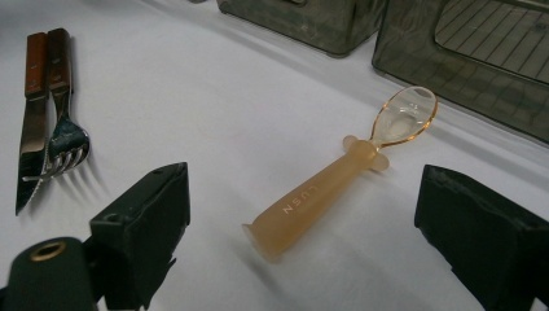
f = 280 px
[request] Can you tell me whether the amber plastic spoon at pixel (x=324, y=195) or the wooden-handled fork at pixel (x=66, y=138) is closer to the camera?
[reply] amber plastic spoon
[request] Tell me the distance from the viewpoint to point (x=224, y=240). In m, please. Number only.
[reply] 0.131
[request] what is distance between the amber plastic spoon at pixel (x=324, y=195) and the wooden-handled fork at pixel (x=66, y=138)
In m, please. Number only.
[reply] 0.165
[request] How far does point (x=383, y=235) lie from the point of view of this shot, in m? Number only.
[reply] 0.127
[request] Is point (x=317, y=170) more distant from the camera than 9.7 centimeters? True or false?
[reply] true
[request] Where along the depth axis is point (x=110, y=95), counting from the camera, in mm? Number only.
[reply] 209
